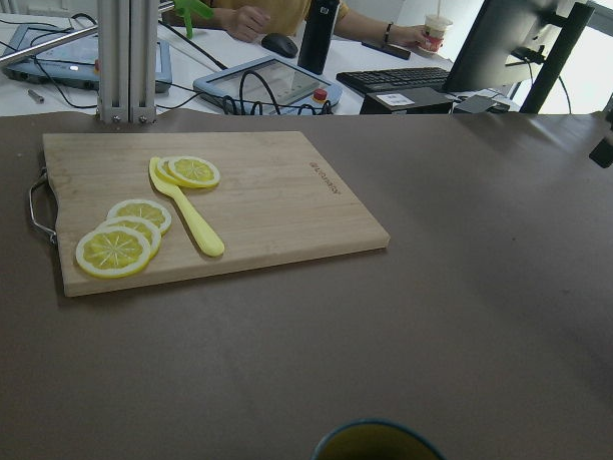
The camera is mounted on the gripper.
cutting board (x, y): [213, 207]
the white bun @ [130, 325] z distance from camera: not in this picture
